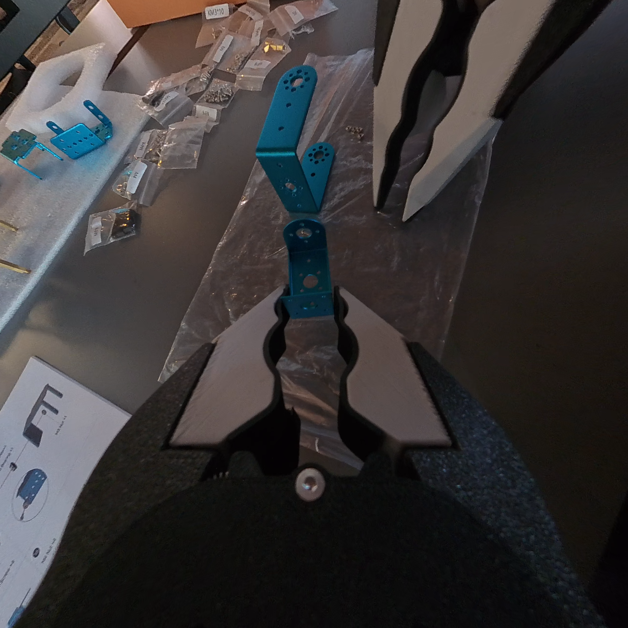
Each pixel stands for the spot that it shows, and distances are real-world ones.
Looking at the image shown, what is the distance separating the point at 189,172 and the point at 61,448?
0.25 metres

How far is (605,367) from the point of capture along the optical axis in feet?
0.42

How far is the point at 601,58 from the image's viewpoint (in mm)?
173

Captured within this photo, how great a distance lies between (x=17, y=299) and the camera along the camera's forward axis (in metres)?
0.25

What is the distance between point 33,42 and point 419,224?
1.29 m

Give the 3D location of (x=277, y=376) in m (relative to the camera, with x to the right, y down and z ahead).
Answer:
(-0.011, 0.019, 0.081)

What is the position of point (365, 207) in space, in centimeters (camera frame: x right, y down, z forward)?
(3.6, -7.5, 18.7)

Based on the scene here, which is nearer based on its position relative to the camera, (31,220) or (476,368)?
(476,368)

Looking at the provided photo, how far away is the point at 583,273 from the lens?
14.1cm

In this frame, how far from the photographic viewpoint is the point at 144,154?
26.7cm

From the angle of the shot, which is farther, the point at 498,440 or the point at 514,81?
the point at 514,81

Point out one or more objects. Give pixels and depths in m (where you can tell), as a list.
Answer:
- instruction sheet (44,452): 0.197 m
- clear plastic sheet (401,271)

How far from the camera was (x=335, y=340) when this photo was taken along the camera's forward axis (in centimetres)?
16.6

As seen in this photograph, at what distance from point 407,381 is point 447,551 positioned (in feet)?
0.14

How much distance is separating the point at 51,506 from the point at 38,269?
0.688 ft

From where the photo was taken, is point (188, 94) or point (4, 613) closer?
point (4, 613)

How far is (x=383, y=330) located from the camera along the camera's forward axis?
0.10 m

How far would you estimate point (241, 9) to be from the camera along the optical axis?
290 millimetres
